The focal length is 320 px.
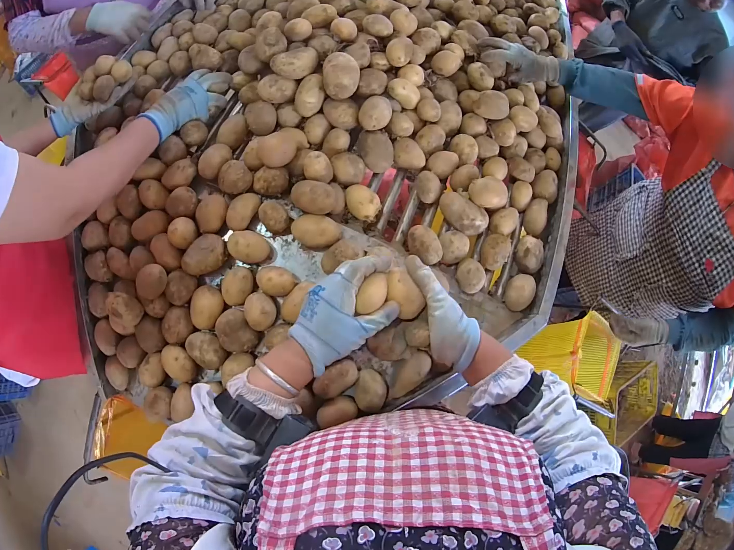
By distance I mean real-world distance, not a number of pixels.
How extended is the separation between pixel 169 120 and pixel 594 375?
1067 millimetres

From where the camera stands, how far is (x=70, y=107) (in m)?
0.306

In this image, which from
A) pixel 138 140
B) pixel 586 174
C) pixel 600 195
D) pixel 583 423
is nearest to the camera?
pixel 583 423

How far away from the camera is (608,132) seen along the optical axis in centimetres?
178.0

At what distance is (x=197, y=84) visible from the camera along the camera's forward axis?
1.337ft

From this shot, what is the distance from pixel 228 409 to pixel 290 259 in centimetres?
25.7

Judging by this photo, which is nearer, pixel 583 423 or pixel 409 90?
pixel 583 423

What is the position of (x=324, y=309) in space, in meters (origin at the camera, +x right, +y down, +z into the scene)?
(-0.042, 0.035, 0.320)

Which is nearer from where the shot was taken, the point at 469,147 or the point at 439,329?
the point at 439,329

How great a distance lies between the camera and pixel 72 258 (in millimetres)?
357

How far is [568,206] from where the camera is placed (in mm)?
513

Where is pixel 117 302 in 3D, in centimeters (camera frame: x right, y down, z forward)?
(-35.5, 4.1, 35.4)

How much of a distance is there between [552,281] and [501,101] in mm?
321

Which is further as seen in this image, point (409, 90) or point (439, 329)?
point (409, 90)

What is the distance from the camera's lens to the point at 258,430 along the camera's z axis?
0.919ft

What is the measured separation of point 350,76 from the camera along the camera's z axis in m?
0.412

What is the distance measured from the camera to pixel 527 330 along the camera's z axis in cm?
47.1

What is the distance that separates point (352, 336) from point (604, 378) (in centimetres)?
76.8

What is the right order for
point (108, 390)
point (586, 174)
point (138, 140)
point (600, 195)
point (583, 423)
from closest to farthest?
point (583, 423) < point (138, 140) < point (108, 390) < point (586, 174) < point (600, 195)

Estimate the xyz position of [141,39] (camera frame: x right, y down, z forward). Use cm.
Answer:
(-47.2, -52.6, 42.0)

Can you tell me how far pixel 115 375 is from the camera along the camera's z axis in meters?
0.382

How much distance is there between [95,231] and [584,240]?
122.9 centimetres

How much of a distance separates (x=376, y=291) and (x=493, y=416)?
18.9 cm
